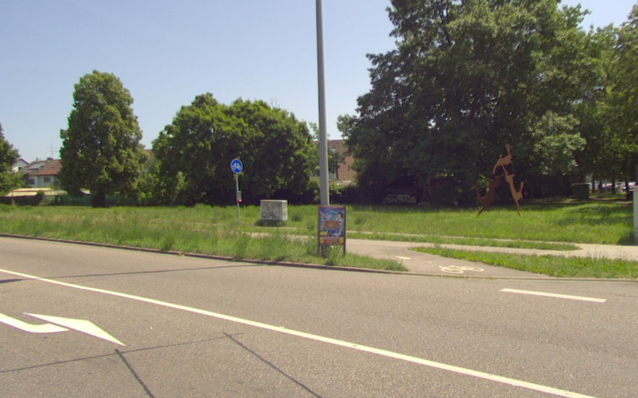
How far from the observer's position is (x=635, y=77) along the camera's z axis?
2063 centimetres

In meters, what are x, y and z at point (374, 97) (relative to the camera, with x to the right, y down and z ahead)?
(4.40, -7.87, 42.11)

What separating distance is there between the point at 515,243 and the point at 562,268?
5.03 meters

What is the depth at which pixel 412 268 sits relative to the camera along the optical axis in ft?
34.7

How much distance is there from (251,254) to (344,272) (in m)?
3.06

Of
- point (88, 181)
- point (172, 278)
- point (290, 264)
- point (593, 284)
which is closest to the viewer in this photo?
point (593, 284)

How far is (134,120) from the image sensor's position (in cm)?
6312

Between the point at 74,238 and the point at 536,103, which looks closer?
the point at 74,238

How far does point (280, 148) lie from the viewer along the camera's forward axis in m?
48.2

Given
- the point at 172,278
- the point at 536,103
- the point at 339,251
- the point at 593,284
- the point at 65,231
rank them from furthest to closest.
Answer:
1. the point at 536,103
2. the point at 65,231
3. the point at 339,251
4. the point at 172,278
5. the point at 593,284

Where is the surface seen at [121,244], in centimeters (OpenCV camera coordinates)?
(-588, 131, 1603)

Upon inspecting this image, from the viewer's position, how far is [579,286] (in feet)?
27.9

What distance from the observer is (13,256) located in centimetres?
1450

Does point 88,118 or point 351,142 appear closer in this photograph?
point 351,142

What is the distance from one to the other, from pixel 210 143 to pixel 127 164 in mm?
17649

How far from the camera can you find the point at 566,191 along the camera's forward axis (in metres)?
55.3

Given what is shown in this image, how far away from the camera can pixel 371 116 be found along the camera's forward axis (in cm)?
4632

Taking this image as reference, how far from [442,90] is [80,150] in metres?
39.3

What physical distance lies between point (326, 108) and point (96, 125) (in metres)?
52.2

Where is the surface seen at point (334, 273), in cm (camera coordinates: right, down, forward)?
(29, 140, 1023)

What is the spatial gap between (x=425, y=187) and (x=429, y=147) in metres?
17.2

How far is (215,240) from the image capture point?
14636 millimetres

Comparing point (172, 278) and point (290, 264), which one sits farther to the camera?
point (290, 264)
